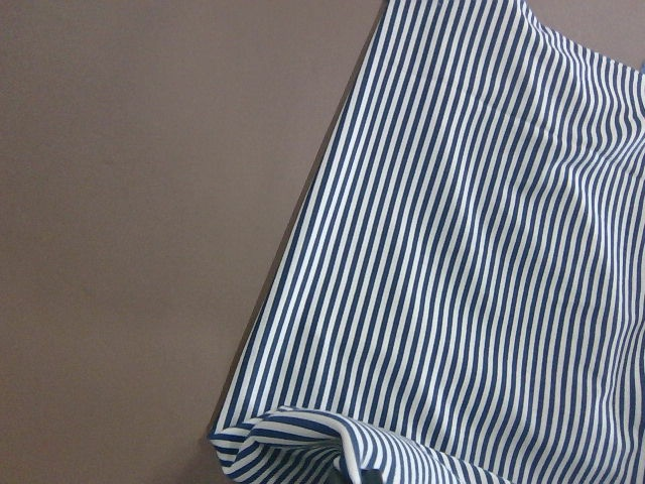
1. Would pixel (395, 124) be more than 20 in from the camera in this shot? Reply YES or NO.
NO
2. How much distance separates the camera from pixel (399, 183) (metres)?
0.269 m or so.
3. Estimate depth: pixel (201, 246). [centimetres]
Pixel (201, 246) sits about 24.5 cm away.
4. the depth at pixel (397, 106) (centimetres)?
Pixel (397, 106) sits about 27.4 cm away.
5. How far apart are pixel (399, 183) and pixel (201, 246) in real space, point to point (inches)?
Straight line: 4.6 in.
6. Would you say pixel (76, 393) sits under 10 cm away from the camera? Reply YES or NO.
NO
